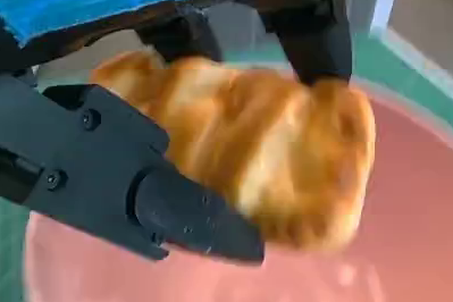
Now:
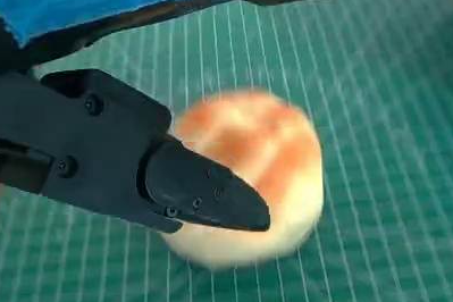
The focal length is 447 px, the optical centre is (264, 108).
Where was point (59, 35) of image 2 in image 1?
on the gripper
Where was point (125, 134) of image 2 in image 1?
on the gripper
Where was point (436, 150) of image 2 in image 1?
out of view
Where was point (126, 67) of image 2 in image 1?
out of view
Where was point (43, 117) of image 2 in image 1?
on the gripper
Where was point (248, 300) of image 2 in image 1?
out of view
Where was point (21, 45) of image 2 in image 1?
on the gripper
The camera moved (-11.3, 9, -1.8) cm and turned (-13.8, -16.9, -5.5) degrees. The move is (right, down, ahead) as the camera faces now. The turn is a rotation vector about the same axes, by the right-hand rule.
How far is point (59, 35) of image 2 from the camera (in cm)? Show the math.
Match in image 1: it moves with the camera, so can't triangulate
Depth ~ 5.8 cm
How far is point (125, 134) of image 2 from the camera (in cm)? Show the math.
Match in image 1: it moves with the camera, so can't triangulate
Depth ~ 8.8 cm
